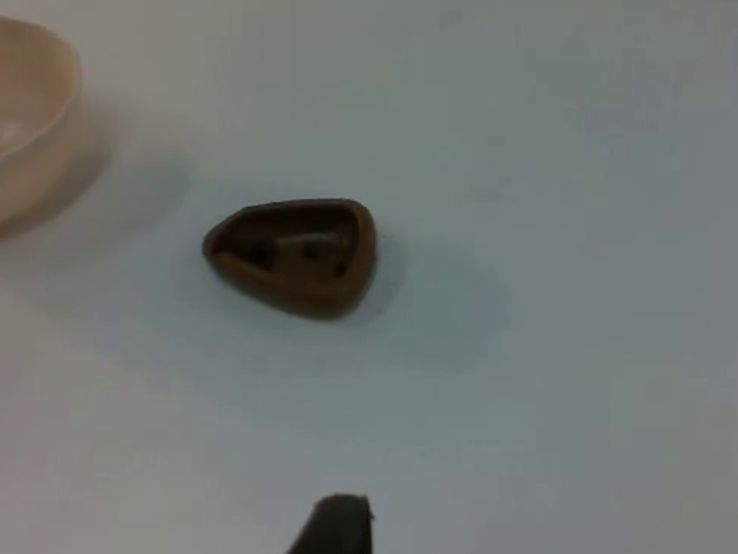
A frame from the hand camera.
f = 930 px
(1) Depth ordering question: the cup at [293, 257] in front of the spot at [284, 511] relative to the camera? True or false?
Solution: false
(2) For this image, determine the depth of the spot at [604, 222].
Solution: about 53.9 cm
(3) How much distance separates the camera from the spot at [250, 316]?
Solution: about 50.1 cm
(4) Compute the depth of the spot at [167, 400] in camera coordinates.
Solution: about 46.6 cm
